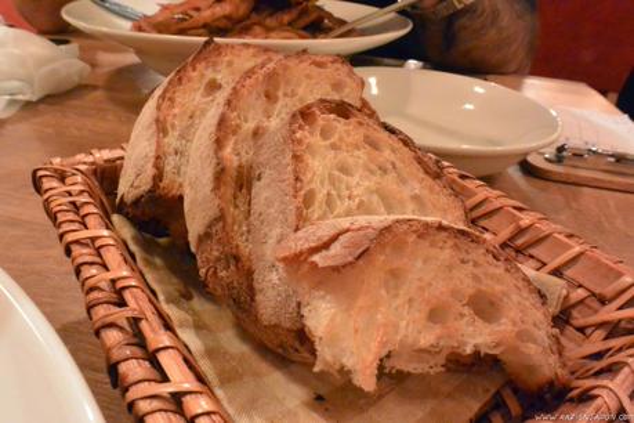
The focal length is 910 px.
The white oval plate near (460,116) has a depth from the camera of 673 mm.
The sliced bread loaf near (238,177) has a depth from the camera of 395 mm.
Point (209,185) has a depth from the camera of 386 mm.
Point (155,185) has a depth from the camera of 415 mm.
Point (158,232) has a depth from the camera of 432 mm.
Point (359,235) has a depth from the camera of 325 mm.
